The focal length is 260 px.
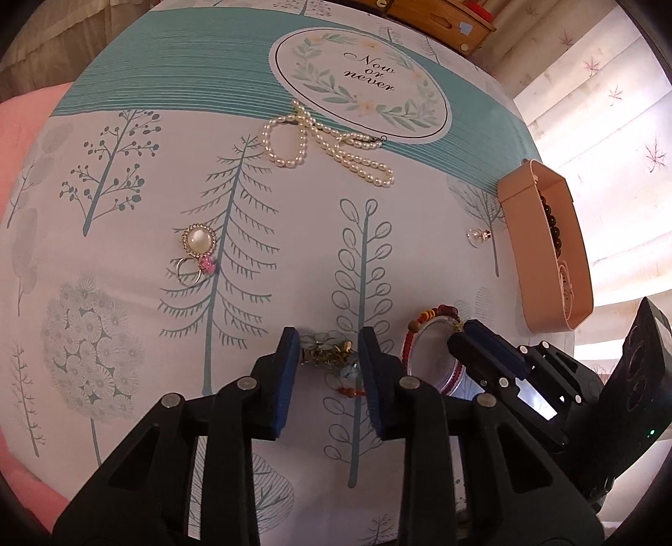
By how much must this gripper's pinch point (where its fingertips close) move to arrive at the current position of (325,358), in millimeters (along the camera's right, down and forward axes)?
(-2, 18, 5)

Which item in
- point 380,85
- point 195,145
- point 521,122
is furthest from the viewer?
point 521,122

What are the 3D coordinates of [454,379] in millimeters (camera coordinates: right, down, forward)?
(88, 82, 153)

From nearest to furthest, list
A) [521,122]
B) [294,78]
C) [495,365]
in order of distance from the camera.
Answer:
[495,365], [294,78], [521,122]

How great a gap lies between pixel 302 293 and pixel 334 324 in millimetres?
25

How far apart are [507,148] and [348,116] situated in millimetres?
242

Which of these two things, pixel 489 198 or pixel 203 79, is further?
pixel 489 198

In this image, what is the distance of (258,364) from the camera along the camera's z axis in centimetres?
9.4

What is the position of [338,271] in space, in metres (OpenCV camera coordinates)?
(0.005, 0.005, 0.151)

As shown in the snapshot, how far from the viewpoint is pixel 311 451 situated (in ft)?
0.397

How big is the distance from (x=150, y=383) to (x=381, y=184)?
19.5 centimetres

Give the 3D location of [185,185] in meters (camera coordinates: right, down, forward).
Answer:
(-0.088, -0.047, 0.136)

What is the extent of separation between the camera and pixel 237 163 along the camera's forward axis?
0.488ft

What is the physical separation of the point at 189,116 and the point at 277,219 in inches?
4.30

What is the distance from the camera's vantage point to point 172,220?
0.424 feet

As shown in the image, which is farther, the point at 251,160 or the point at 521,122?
the point at 521,122

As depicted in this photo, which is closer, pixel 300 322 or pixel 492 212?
pixel 300 322

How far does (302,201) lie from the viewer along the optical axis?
15.5 centimetres

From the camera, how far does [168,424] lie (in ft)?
0.177

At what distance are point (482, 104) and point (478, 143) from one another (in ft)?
0.392

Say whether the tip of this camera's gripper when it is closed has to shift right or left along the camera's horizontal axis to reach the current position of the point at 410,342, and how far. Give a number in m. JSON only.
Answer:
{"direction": "right", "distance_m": 0.050}

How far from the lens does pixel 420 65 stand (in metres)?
0.252

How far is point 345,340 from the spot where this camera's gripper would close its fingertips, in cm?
1.8

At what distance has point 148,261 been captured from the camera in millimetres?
120

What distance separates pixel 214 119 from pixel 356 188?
4.52 inches

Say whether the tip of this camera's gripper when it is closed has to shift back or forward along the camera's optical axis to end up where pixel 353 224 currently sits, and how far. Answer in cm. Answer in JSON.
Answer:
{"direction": "forward", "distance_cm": 3.1}

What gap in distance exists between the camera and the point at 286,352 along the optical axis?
0.098 meters
